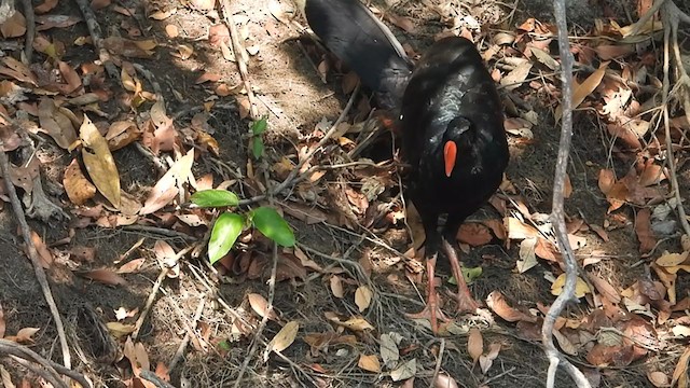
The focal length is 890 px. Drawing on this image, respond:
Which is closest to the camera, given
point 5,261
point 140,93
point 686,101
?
point 5,261

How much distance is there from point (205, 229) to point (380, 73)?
1491 mm

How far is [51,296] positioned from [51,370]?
45cm

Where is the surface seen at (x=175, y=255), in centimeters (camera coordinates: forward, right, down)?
(390, -74, 27)

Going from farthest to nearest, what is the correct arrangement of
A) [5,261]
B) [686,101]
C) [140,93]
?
[686,101]
[140,93]
[5,261]

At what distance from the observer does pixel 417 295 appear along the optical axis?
4414 millimetres

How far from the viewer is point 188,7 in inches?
196

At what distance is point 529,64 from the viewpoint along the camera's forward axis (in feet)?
17.6

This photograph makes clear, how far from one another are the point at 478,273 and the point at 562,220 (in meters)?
1.74

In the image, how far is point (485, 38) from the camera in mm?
5473

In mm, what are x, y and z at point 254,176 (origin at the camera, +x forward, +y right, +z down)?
(4387, -442, -87)

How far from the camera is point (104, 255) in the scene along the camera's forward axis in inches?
150

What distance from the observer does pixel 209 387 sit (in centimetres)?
367

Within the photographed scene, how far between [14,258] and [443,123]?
7.20ft

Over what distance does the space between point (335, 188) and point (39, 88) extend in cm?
153

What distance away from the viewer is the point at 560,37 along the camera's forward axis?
3090 millimetres

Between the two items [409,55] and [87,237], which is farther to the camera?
[409,55]

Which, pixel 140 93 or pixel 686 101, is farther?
pixel 686 101

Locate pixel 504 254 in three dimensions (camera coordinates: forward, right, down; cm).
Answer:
(471, 84, 32)

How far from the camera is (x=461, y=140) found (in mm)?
4297

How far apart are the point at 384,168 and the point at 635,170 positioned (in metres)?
1.48

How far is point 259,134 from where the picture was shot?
4398mm

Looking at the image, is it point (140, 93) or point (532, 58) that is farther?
point (532, 58)
